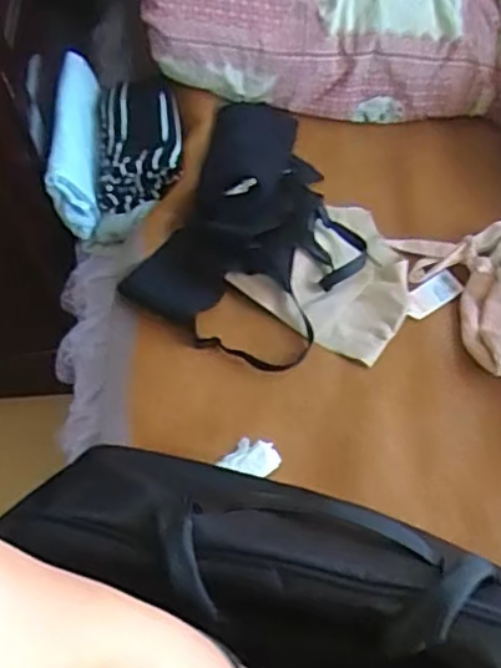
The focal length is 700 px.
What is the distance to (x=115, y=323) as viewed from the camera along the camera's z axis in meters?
0.96

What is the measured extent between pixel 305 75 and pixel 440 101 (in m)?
0.22

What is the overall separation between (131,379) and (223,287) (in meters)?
0.17

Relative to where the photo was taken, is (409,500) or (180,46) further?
(180,46)

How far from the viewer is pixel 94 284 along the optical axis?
3.335 ft

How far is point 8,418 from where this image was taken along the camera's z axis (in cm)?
138.5

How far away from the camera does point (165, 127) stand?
1058 mm

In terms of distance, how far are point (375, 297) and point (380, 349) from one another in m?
0.07

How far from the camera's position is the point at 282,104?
1086 mm

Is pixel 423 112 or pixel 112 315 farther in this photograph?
pixel 423 112

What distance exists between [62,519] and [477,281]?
24.90 inches

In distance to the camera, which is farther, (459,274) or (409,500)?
(459,274)

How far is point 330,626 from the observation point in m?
0.48

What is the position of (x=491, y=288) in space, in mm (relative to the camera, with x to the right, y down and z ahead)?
(321, -60, 909)

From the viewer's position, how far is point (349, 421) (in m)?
0.86

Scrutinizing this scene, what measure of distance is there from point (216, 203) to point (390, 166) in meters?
0.30

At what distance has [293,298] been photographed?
906 millimetres

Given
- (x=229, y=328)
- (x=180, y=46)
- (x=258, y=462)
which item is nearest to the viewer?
(x=258, y=462)

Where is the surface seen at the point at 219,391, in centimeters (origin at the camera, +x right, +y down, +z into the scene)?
(-3.7, 7.4, 87.3)

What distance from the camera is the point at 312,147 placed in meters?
1.06

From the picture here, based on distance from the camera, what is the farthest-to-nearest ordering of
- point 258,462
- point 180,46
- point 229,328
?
point 180,46 → point 229,328 → point 258,462

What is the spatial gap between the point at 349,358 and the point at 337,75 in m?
0.44

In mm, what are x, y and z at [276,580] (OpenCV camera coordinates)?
(17, 164, 455)
